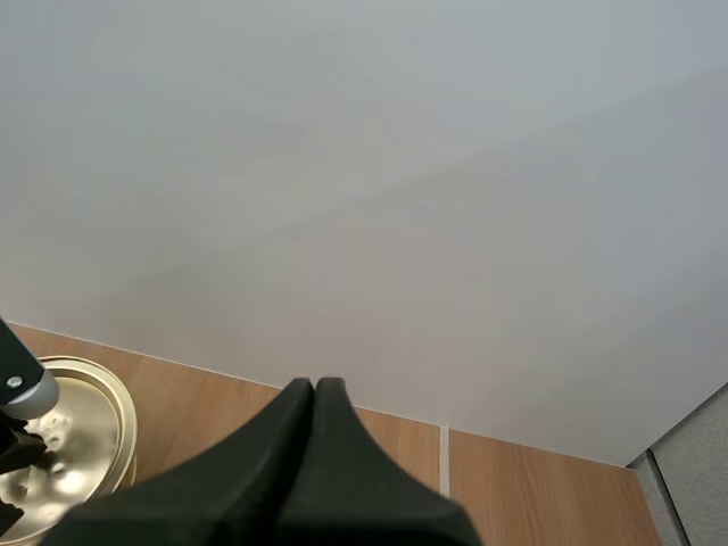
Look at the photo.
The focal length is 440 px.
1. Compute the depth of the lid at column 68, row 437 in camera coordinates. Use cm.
40.5
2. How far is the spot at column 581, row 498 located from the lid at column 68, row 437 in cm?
58.0
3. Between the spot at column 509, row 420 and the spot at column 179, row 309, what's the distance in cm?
43.2
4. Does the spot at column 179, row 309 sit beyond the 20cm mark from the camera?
Yes
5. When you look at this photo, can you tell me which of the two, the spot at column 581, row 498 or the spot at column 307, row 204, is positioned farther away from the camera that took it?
spot at column 581, row 498
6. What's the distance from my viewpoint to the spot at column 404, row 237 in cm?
40.9
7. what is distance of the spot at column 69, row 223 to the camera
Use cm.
45.3
